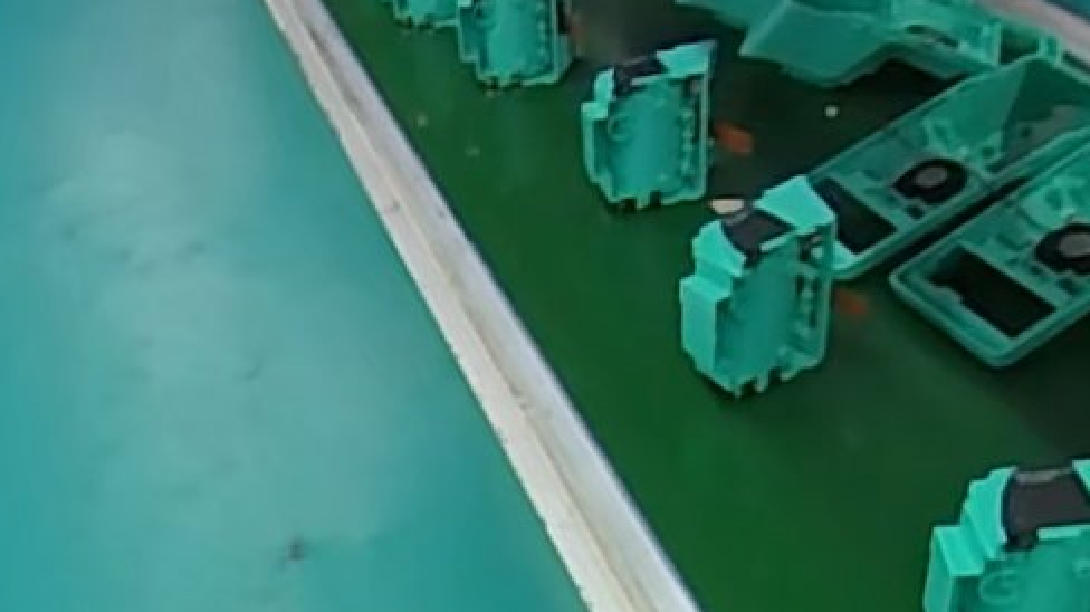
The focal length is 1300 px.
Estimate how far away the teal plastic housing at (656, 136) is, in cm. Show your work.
Edge pixels: (648, 54), (648, 208)
Real size ~ 8.3 cm
Apparent size = 208 - 54 = 154 px
Depth = focal length * real size / apparent size = 1300 * 8.3 / 154 = 70.1 cm
